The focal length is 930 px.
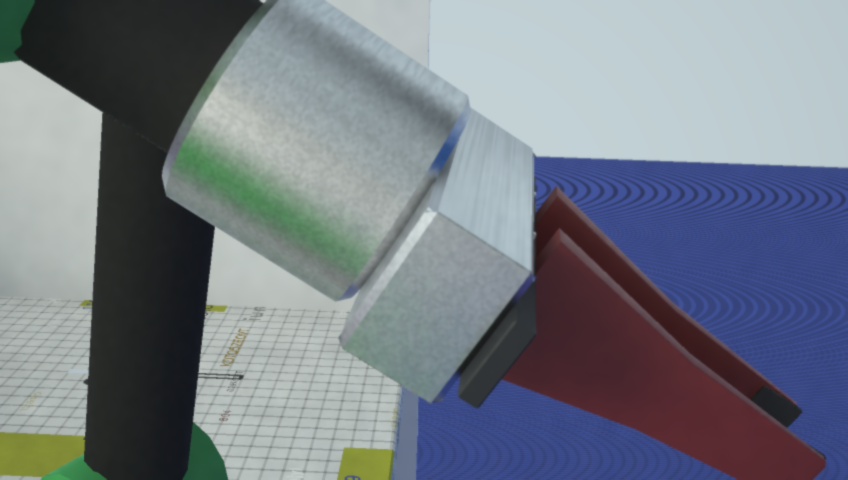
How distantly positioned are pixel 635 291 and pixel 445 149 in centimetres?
8.2

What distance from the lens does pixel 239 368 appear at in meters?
0.876

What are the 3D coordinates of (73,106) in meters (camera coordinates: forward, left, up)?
(0.948, 0.357, 0.136)

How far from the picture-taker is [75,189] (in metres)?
0.977

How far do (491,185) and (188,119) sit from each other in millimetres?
78

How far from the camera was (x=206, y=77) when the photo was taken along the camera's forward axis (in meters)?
0.229

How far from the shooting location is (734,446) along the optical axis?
0.255 meters

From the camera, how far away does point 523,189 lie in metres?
0.257

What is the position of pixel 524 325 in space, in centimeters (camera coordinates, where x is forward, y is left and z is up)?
(20.4, -2.2, -1.9)

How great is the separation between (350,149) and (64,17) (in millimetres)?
77

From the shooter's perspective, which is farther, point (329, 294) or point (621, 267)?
point (621, 267)

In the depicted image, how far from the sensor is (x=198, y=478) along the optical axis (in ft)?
1.474

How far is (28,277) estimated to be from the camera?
1.012 metres

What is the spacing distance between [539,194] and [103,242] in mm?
3710

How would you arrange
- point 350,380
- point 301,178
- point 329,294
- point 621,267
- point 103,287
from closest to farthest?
point 301,178 < point 329,294 < point 621,267 < point 103,287 < point 350,380

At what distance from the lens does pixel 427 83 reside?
0.785ft

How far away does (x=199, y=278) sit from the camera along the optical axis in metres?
0.391

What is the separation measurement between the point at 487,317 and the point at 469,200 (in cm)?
2.9

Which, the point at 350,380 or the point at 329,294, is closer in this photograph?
the point at 329,294

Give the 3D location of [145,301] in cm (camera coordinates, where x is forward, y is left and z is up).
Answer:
(38.1, 11.4, -2.5)

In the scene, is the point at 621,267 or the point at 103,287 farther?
the point at 103,287

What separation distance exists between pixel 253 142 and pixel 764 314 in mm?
2855

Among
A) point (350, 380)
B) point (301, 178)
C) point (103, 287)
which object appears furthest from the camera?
point (350, 380)
